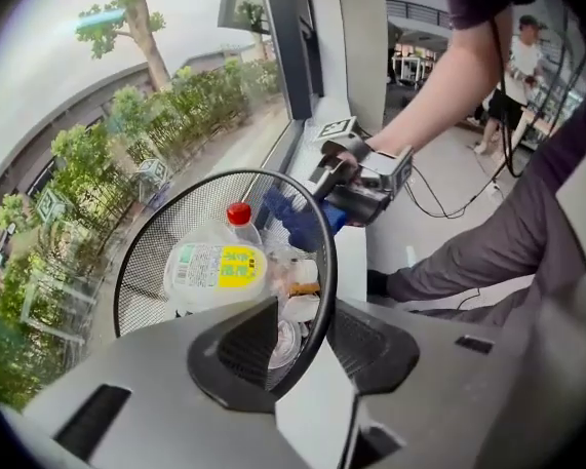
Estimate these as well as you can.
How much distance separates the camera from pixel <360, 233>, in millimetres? 371 mm, roughly.
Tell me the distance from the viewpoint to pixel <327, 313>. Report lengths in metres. It's roughly 0.090 m from the lens.
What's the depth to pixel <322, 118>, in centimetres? 81.4 cm, roughly.
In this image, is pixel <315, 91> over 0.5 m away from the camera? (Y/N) Y.
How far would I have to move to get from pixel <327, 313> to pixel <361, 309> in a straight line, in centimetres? Around 2.3 cm, point to point.
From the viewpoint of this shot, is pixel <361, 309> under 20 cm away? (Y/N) Y.
